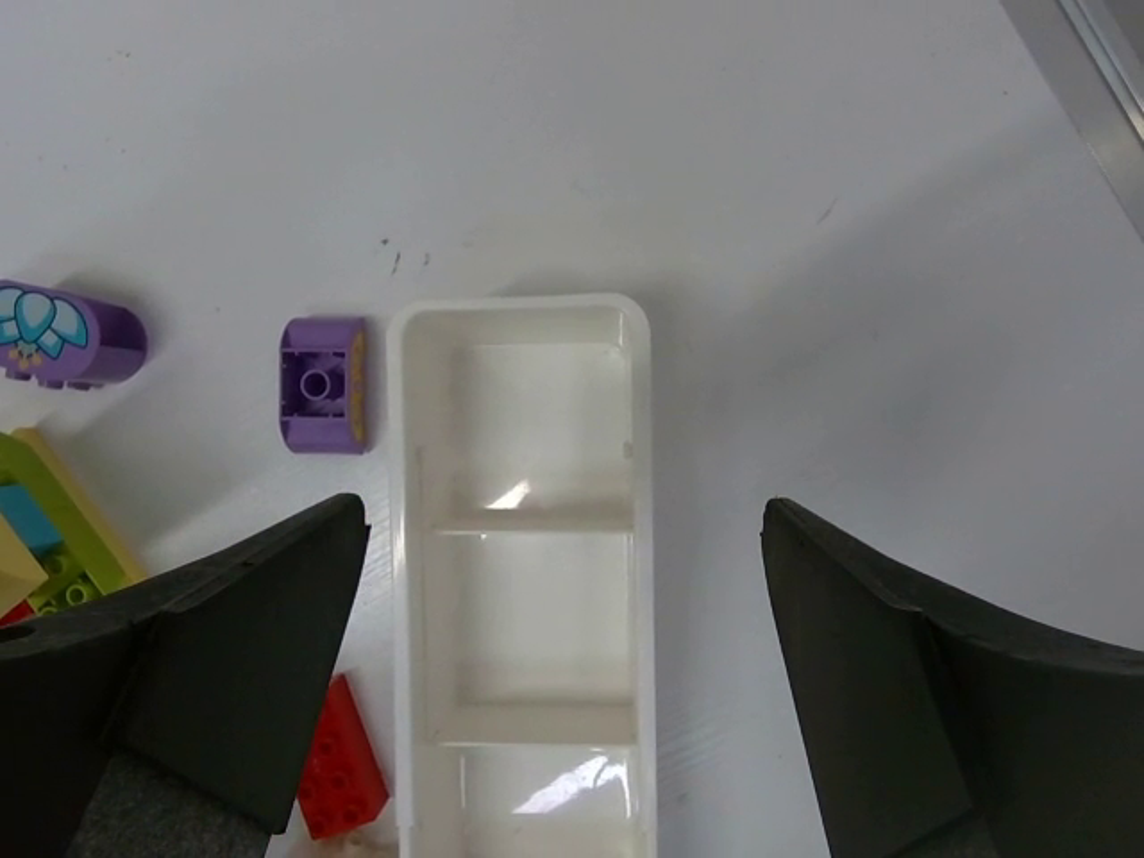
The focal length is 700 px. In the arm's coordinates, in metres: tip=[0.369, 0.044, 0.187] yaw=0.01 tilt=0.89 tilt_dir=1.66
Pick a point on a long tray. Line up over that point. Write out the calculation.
Long tray: pixel (522, 592)
Going straight down, the gripper lands at: (614, 472)
Gap right in the image ≈ -0.042 m
Gap up in the image ≈ -0.056 m
Image right, in the arm's axes = (cos(yaw), sin(yaw)) = (cos(0.01), sin(0.01)) = (1.000, 0.010)
Image up, in the arm's axes = (-sin(yaw), cos(yaw)) = (-0.010, 1.000)
Move = gap right · image right + gap up · image up = -0.042 · (1.000, 0.010) + (-0.056) · (-0.010, 1.000) = (-0.041, -0.056) m
Goal = tip + move = (0.369, 0.044) + (-0.041, -0.056) = (0.328, -0.012) m
Distance to move = √((-0.041)² + (-0.056)²) = 0.069 m
Lined up to begin with (within 0.02 m)? 0.069 ≥ 0.02, so no
